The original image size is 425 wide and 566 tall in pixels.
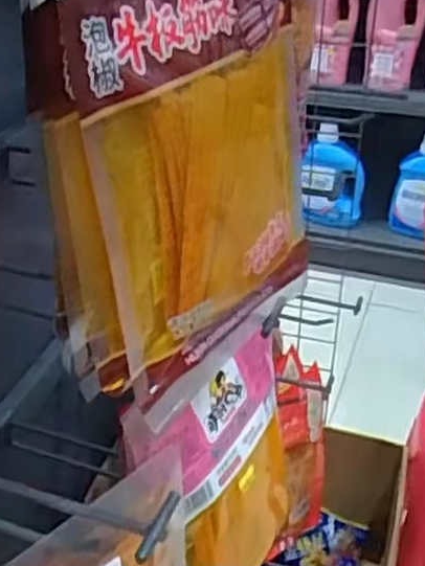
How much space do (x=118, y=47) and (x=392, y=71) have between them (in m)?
1.759

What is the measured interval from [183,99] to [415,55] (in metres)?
1.722

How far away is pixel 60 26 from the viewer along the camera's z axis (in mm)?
298

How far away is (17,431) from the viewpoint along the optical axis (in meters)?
0.787

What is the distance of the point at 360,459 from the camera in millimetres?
1279

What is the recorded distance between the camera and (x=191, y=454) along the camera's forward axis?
1.645ft

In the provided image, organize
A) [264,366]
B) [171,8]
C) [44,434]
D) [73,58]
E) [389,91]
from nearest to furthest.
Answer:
[73,58] → [171,8] → [264,366] → [44,434] → [389,91]

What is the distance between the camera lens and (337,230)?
2064mm

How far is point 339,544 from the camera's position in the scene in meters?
1.194

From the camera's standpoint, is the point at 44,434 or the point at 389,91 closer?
the point at 44,434

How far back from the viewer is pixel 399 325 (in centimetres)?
206.0

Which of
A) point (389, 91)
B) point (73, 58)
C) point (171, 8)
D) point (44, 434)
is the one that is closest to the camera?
point (73, 58)

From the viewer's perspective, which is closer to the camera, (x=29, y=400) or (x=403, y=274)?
(x=29, y=400)

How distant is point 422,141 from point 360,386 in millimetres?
650

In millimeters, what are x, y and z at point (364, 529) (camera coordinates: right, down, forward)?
(248, 405, 1224)

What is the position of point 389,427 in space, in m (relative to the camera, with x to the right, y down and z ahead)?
(0.473, 0.390, 2.029)

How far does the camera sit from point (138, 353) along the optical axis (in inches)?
14.75

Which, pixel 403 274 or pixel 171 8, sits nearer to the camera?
pixel 171 8

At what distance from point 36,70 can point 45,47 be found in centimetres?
1.3

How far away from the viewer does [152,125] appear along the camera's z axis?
34.7 cm

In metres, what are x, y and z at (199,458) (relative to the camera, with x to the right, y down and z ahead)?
(-0.009, 0.120, 0.505)

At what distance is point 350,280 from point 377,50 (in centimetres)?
58.8

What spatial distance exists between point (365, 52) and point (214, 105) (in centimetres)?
166.4
